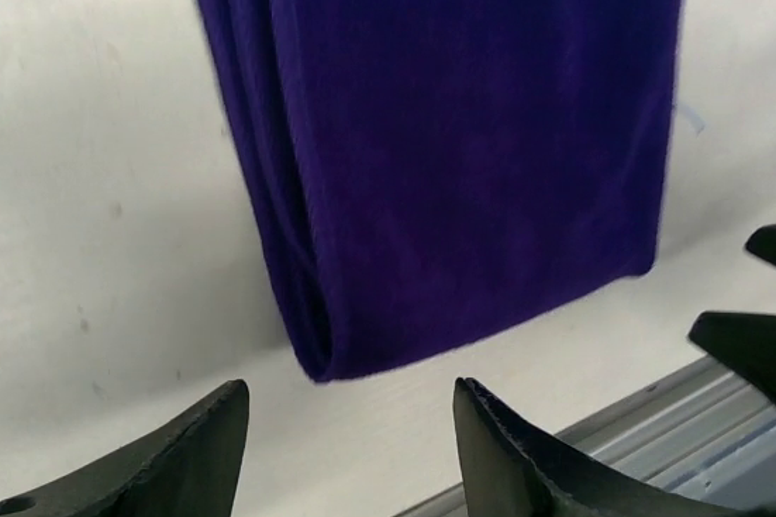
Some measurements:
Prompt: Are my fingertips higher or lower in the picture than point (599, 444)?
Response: Higher

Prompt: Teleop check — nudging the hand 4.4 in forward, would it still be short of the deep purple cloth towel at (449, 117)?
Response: No

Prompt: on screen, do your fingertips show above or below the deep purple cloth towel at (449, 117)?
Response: Below

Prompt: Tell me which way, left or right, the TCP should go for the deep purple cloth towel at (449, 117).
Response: Right

